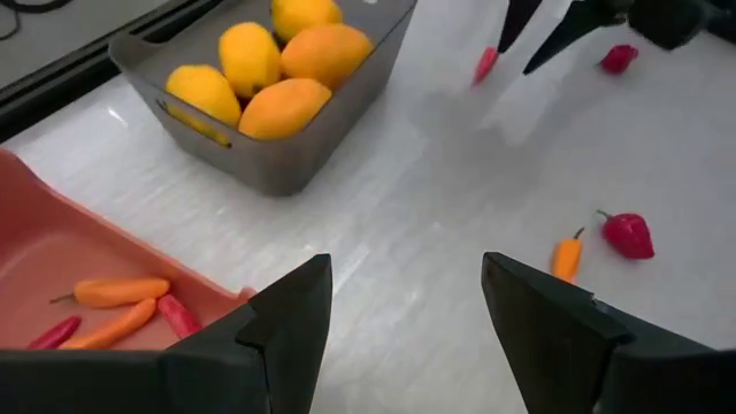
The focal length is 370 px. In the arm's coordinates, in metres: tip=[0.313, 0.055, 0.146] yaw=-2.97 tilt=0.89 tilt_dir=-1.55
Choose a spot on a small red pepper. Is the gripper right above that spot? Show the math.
Small red pepper: pixel (625, 230)
Where the gripper would land: (348, 356)
Offset right in the image: about 0.206 m
Offset up in the image: about 0.090 m
Image right, in the arm's axes = (cos(yaw), sin(yaw)) = (cos(-2.97), sin(-2.97)) = (-0.985, -0.171)
Image up, in the arm's axes = (-sin(yaw), cos(yaw)) = (0.171, -0.985)
Move = offset right * image right + offset up * image up = 0.206 * (-0.985, -0.171) + 0.090 * (0.171, -0.985) = (-0.188, -0.124) m
Goal = tip + move = (0.313, 0.055) + (-0.188, -0.124) = (0.125, -0.069) m
Length of the move = sqrt((-0.188)^2 + (-0.124)^2) = 0.225 m
Lined up (within 0.02 m)? 0.225 >= 0.02, so no
